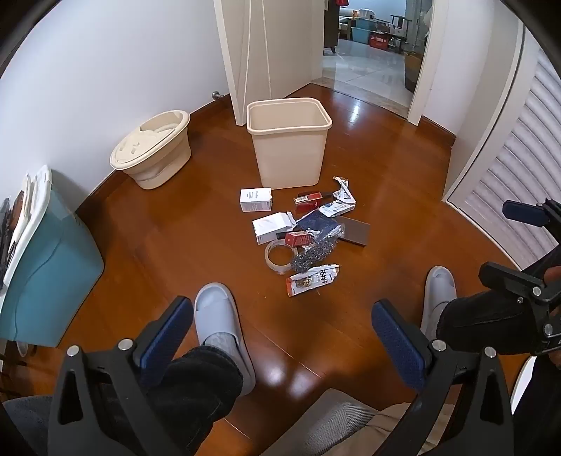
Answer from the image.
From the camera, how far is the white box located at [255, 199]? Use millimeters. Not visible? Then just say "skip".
It's about 665 millimeters away.

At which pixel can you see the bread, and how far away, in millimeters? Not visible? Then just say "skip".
skip

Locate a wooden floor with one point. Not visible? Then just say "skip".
[168, 239]

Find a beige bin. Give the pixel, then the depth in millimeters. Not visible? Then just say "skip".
[288, 154], 612 millimeters

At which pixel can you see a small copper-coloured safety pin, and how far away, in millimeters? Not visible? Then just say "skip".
skip

